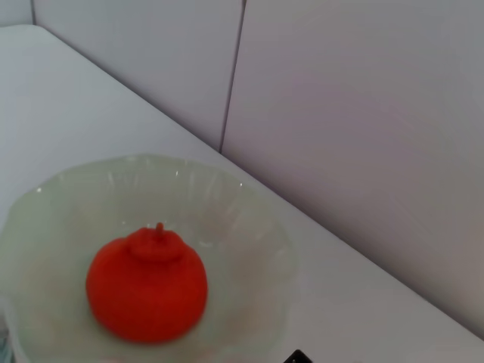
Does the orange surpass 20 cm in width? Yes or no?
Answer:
No
